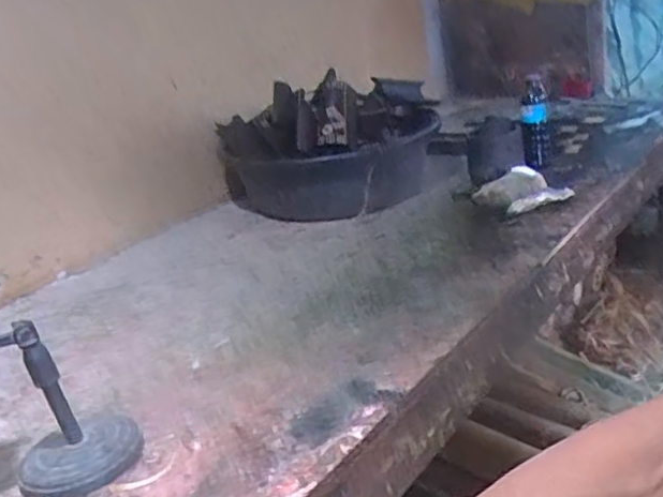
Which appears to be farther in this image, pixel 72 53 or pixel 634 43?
pixel 634 43

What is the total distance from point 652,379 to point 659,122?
665 mm

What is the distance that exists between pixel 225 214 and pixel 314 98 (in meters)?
0.327

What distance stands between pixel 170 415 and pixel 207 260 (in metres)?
0.455

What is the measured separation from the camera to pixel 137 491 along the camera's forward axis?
23.25 inches

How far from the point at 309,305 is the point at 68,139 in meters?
0.471

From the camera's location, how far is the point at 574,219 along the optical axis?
105.3cm

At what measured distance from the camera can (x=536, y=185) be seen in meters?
1.203

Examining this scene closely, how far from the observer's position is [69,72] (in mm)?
950

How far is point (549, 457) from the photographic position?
1.184ft

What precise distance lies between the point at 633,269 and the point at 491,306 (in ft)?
3.793

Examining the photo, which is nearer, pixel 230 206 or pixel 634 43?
pixel 230 206

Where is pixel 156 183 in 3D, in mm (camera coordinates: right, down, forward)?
(-329, -122, 1257)

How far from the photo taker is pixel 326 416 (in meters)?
0.655

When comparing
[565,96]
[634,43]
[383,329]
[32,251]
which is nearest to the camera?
[383,329]

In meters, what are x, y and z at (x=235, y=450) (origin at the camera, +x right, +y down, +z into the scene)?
(-0.089, 0.187, 0.625)

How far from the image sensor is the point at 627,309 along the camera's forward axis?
1.608 metres

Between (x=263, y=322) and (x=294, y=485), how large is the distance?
1.094 ft

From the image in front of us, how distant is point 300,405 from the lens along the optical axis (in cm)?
67.8

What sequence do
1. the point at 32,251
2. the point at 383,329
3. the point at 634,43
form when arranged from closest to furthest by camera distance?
the point at 383,329 → the point at 32,251 → the point at 634,43

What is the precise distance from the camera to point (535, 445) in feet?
3.353

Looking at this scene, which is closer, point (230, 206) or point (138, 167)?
point (138, 167)

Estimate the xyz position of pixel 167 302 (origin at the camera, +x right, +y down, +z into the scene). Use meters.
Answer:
(-0.237, 0.078, 0.974)
